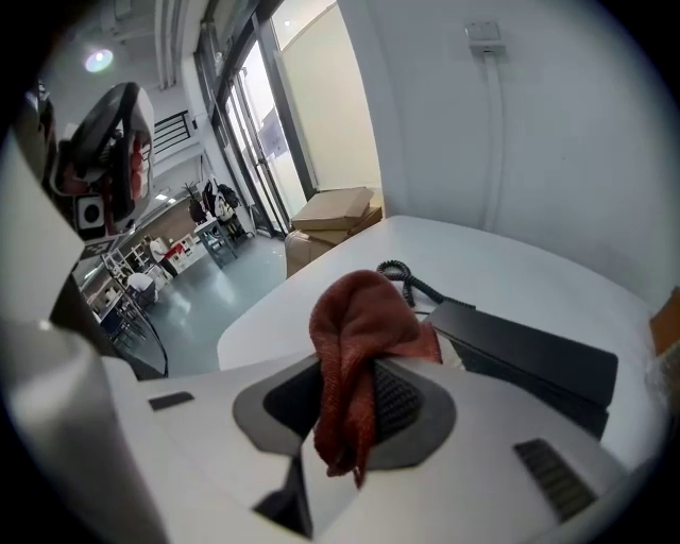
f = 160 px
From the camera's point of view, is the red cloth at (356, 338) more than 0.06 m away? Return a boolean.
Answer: true
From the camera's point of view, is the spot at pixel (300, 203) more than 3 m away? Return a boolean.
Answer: false
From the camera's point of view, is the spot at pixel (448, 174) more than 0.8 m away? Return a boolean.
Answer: false
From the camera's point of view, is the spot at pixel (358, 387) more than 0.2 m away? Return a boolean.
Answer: false
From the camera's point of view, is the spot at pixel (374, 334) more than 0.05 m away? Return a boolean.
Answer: true
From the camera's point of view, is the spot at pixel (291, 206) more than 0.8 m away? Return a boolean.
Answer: true
